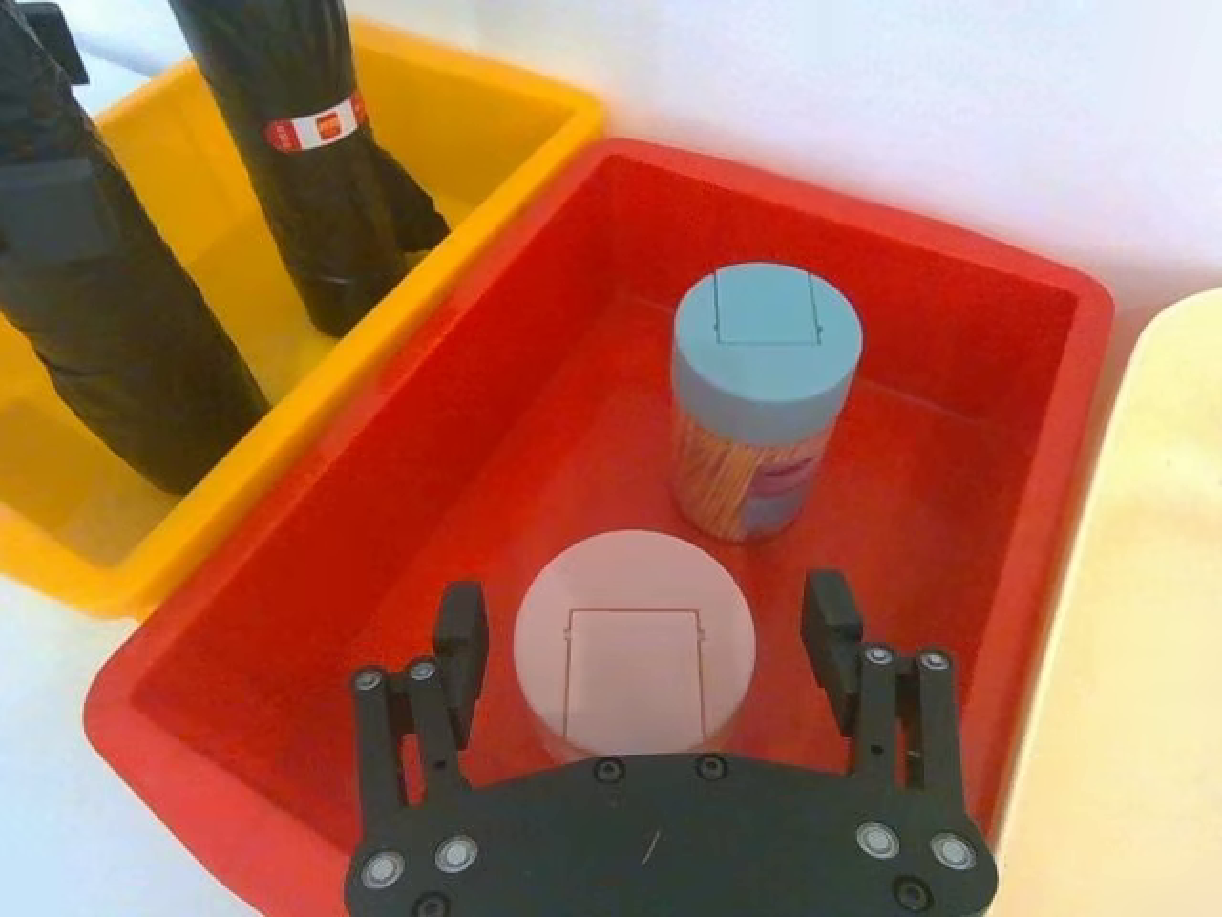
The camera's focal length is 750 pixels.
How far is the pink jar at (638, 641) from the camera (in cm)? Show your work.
Actual size ~ 5.0 cm
Edge pixels: (514, 641), (755, 641)
Apparent size = 755 - 514 = 241 px
Depth = focal length * actual size / apparent size = 750 * 5.0 / 241 = 15.6 cm
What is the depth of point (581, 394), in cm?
28.8
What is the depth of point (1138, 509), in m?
0.253
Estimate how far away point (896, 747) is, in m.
0.129
